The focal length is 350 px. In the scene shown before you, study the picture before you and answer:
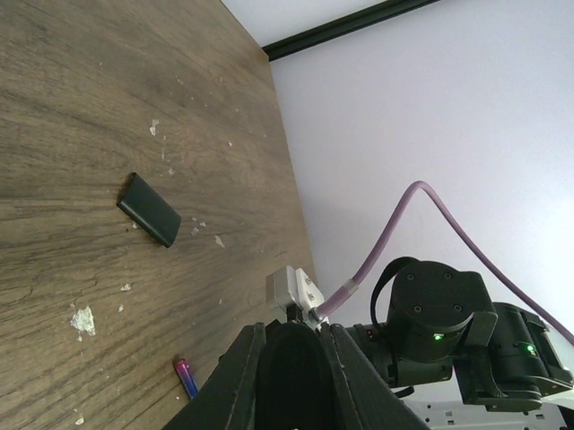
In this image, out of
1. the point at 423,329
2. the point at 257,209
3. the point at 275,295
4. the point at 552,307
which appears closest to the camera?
the point at 423,329

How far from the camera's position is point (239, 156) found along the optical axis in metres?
0.539

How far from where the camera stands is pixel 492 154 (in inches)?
29.52

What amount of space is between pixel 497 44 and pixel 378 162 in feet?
1.145

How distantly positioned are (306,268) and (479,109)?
508 mm

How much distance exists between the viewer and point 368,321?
0.839 metres

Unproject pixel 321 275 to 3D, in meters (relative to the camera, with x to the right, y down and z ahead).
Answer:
(0.075, 0.140, 0.859)

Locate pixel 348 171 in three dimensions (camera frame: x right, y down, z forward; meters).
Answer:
(0.137, -0.110, 0.835)

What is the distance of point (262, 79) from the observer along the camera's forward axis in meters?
0.744

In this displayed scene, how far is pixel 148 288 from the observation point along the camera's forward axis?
0.291 metres

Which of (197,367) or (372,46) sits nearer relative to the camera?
(197,367)

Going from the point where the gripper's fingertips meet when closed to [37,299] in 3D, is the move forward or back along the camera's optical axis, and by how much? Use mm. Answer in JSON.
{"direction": "forward", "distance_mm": 108}

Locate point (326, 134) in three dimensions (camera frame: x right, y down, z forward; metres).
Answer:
(0.085, -0.200, 0.846)

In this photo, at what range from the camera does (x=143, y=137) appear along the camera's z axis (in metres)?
0.330

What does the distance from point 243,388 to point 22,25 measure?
29.1 cm

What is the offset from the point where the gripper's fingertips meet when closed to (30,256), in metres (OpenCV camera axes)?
(-0.154, -0.012, 0.109)

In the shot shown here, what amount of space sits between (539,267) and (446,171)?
0.278m

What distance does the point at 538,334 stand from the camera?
0.320 metres

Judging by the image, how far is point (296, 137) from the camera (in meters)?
0.864

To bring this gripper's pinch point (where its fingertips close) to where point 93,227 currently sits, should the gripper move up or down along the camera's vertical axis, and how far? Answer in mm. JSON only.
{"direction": "up", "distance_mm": 28}

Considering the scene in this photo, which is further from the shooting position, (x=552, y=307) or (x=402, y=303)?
(x=552, y=307)

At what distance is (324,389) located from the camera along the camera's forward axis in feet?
0.204

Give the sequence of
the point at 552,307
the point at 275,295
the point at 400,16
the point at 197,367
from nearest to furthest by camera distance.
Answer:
the point at 275,295 < the point at 197,367 < the point at 552,307 < the point at 400,16

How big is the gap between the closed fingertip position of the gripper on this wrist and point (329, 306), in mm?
170

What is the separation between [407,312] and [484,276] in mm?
602

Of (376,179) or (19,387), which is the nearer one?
(19,387)

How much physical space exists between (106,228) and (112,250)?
0.017 m
